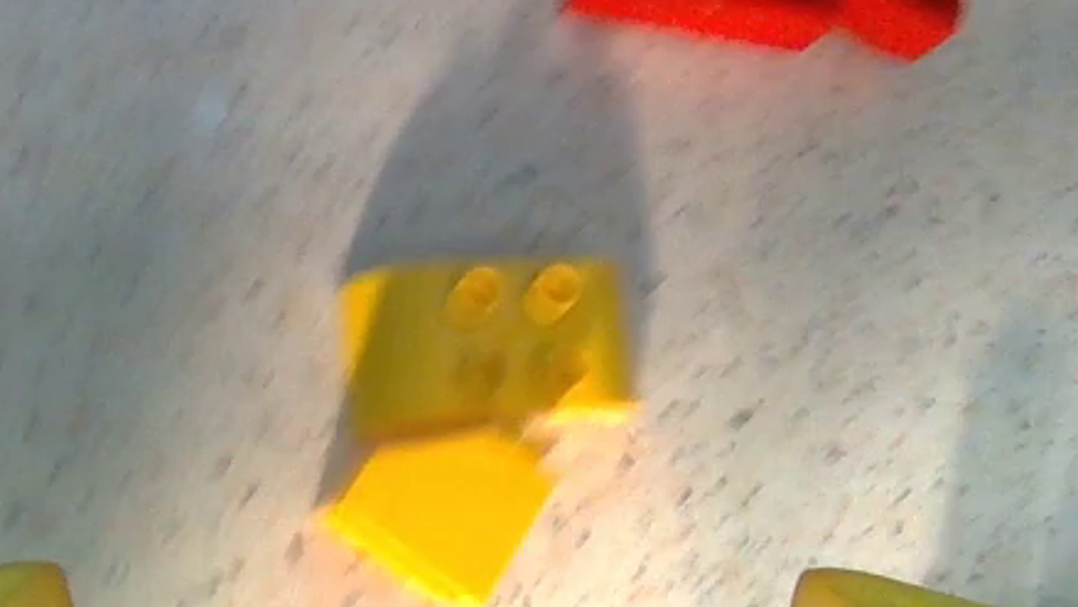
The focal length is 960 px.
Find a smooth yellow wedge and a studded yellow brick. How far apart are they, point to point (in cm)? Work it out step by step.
Smooth yellow wedge: pixel (443, 519), depth ≈ 16.6 cm
Studded yellow brick: pixel (492, 340), depth ≈ 18.8 cm
Difference across the image ≈ 3.1 cm
Depth difference = 18.8 − 16.6 = 2.2 cm
Distance = √(difference across the image² + depth difference²) = √(3.1² + 2.2²) = 3.8 cm
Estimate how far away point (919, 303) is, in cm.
23.6
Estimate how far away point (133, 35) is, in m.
0.21
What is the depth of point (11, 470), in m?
0.18
